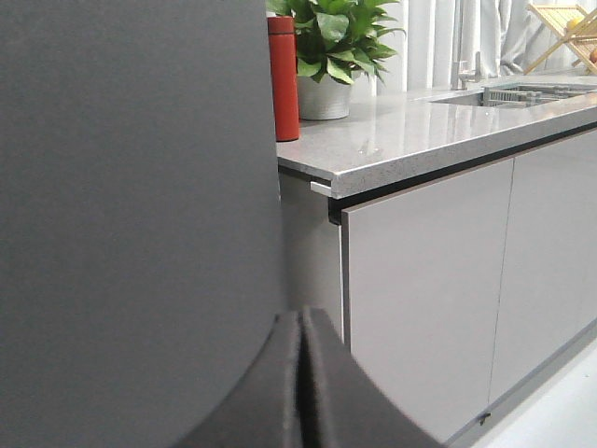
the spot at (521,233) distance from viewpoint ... 1102 mm
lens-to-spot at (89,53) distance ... 501 mm
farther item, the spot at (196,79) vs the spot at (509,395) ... The spot at (509,395)
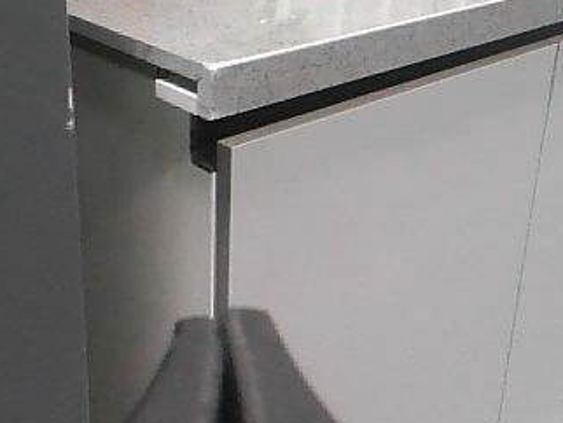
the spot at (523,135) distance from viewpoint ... 1008 mm
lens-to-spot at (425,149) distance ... 873 mm
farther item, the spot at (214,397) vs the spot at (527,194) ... The spot at (527,194)
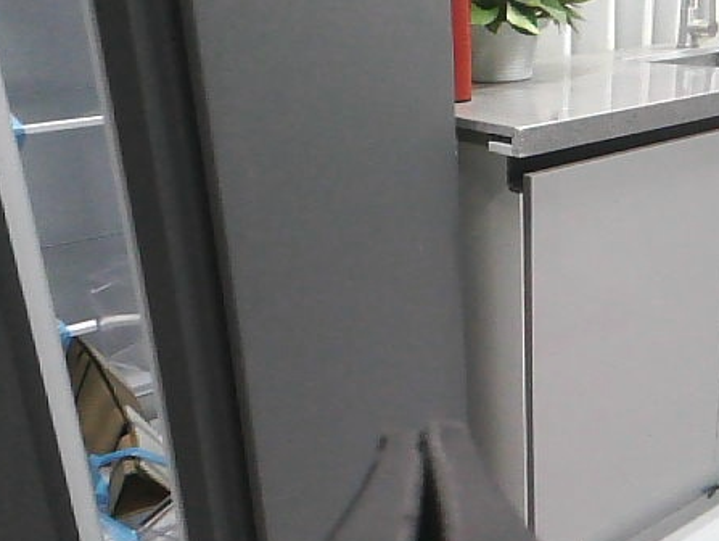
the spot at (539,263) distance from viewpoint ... 1155 mm
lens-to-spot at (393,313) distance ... 883 mm
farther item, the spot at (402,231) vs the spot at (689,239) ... The spot at (689,239)
